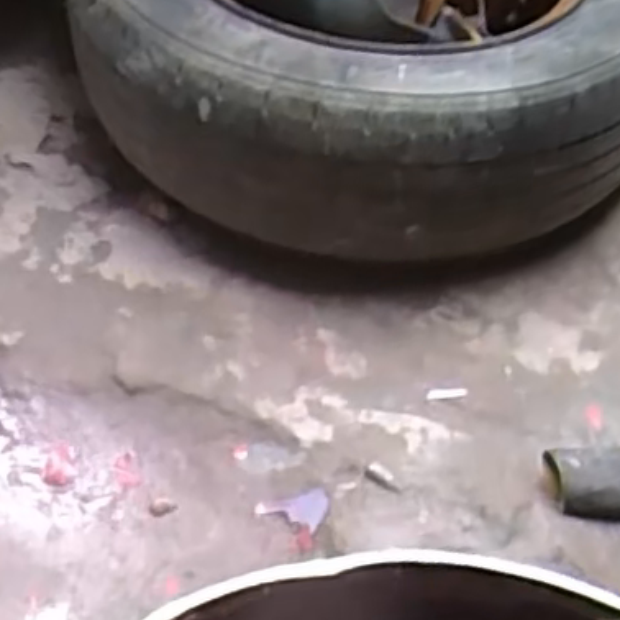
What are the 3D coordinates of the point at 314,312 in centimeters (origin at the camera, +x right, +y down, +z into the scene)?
(0.4, 0.2, 85.2)

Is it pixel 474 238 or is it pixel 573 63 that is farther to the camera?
pixel 474 238

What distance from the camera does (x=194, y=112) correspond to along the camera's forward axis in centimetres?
80.2

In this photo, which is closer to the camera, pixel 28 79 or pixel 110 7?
pixel 110 7

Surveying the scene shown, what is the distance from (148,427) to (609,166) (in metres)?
0.447

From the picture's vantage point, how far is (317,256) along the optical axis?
871mm

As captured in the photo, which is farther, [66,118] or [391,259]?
[66,118]

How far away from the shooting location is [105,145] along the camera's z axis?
1.009m

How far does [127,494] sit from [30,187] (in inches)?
13.98

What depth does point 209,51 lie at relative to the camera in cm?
77.0

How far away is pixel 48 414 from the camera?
0.795 meters

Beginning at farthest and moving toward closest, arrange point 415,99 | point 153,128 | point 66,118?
point 66,118, point 153,128, point 415,99

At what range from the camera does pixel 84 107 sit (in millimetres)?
1054

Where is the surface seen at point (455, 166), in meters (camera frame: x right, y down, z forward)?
(0.114, -0.112, 0.762)

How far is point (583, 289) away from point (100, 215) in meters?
0.446

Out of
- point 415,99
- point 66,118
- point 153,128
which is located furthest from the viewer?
point 66,118

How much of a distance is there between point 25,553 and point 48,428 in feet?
0.354

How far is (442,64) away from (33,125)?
1.479 ft

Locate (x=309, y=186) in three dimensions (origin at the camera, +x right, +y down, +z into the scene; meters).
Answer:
(-0.001, -0.102, 0.808)

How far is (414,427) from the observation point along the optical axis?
2.462 ft

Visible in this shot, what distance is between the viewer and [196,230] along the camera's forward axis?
0.894 m

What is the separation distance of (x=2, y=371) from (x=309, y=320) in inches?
10.12

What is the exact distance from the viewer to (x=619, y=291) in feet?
2.875
